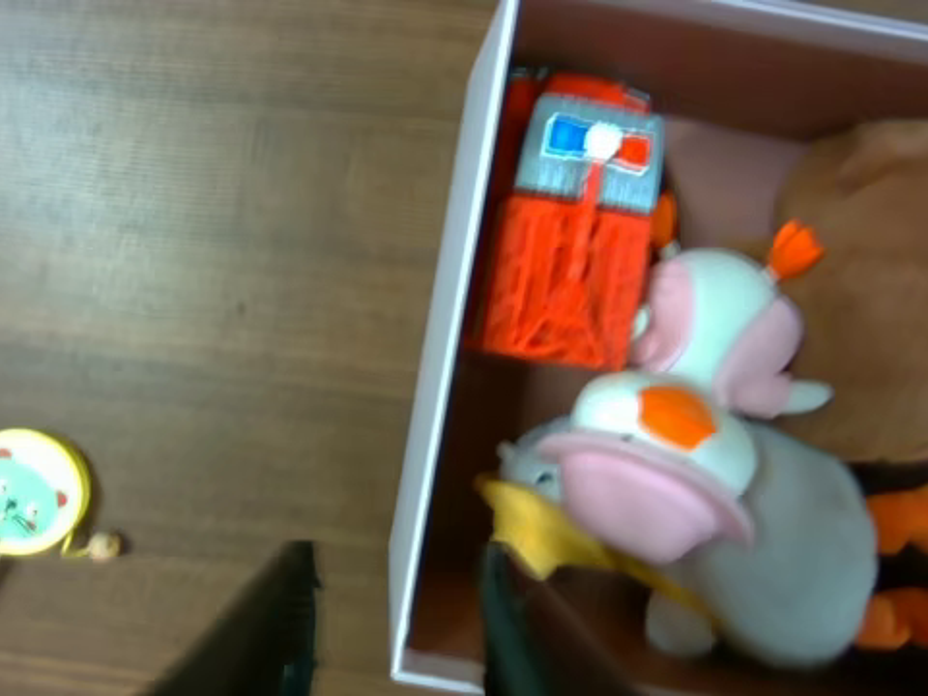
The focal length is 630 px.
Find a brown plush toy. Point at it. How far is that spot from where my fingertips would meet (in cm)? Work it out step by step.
Where the fingertips would meet: at (398, 571), depth ~ 9.5 cm
Brown plush toy: at (901, 190), depth ~ 17.9 cm
Ahead = object depth - fingertip depth = 17.9 - 9.5 = 8.4 cm
Right of the fingertips ~ 14.5 cm
Down from the fingertips ~ -8.0 cm
Total distance = sqrt(ahead**2 + right**2 + down**2) = sqrt(8.4**2 + 14.5**2 + (-8.0)**2) = 18.6 cm
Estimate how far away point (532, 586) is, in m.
0.077
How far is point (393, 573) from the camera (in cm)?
22.9
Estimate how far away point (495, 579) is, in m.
0.080
